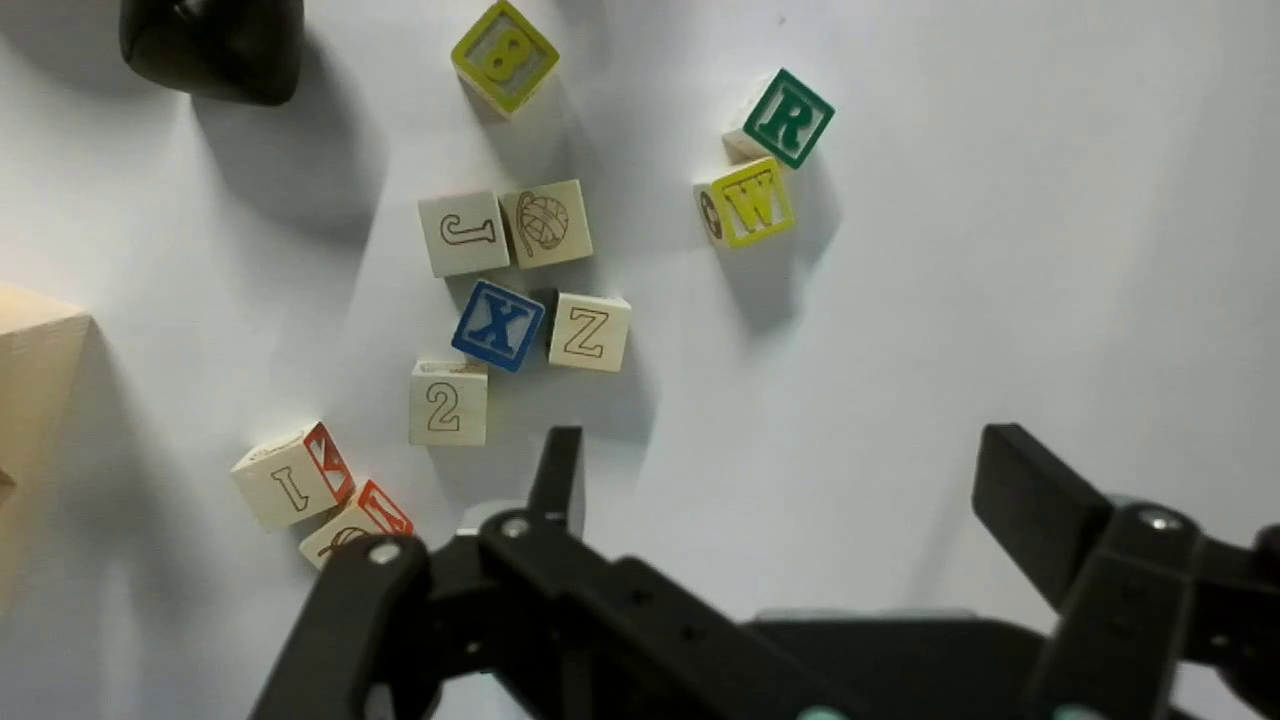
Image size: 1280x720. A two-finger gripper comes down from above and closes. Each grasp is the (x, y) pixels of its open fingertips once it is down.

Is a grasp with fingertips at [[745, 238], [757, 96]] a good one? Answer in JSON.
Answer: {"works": false, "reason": "too_narrow"}

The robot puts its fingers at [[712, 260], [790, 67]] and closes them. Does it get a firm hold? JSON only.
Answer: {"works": true}

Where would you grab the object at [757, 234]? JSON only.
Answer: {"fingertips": [[693, 133], [807, 202]]}

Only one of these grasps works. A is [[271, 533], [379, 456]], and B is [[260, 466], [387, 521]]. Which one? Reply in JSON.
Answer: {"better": "A", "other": "too_narrow"}

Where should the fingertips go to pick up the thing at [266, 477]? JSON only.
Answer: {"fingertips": [[240, 405], [381, 543]]}

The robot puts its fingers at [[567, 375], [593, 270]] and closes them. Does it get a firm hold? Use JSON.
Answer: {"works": true}

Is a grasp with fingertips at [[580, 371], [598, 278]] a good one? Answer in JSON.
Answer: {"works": true}

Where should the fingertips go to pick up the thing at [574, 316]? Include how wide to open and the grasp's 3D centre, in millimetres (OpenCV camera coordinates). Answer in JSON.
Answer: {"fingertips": [[567, 373], [599, 274]], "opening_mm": 46, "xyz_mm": [-27, -17, 320]}

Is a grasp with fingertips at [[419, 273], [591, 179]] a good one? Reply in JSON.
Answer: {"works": true}

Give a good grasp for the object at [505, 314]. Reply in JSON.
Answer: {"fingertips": [[417, 277], [609, 245]]}

